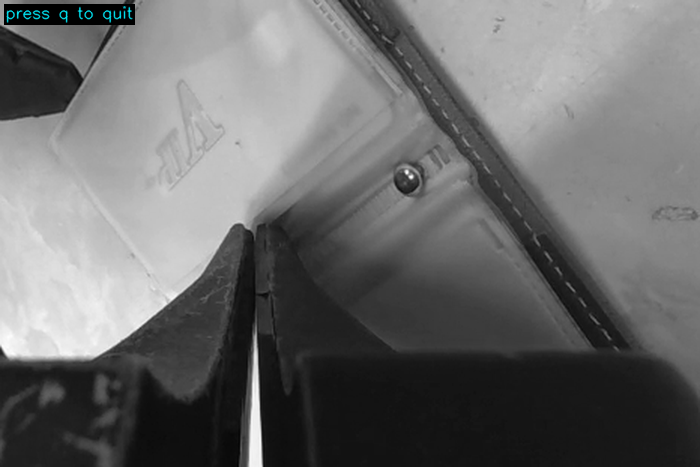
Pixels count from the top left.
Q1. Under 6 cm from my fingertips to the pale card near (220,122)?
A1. yes

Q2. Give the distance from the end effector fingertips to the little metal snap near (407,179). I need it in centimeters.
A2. 4 cm

